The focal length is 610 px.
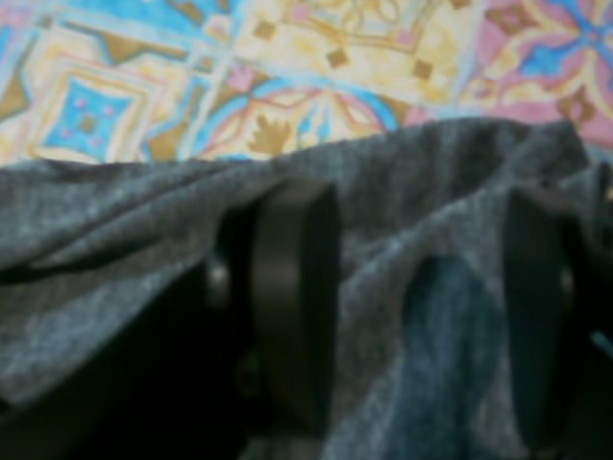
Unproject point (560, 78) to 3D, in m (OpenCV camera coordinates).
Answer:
(0.092, -0.055, 0.212)

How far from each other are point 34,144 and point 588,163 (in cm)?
20.5

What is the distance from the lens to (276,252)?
3.48 inches

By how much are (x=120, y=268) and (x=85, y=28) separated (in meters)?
0.118

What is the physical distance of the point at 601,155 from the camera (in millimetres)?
198

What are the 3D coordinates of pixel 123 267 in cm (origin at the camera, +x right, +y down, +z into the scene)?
(-5.5, 1.2, 20.0)

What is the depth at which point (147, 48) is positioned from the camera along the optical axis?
25.7 cm

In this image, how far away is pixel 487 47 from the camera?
223 mm

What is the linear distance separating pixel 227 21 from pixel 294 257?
18.8 centimetres

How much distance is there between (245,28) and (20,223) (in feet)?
0.359

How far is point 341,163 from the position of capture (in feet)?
0.623

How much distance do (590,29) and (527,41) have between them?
0.024m

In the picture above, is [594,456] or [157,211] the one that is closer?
[594,456]

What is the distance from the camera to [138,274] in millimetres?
199

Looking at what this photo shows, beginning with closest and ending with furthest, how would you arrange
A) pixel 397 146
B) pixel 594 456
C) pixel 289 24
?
pixel 594 456 < pixel 397 146 < pixel 289 24

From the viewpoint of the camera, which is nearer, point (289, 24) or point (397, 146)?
point (397, 146)

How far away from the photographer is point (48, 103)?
0.259m

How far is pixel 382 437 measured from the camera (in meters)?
0.154

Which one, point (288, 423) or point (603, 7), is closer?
point (288, 423)

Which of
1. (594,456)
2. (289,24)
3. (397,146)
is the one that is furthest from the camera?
(289,24)

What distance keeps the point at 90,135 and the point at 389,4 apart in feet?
0.409

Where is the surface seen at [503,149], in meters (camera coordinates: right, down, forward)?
(0.061, -0.025, 0.181)

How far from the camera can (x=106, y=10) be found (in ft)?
0.879
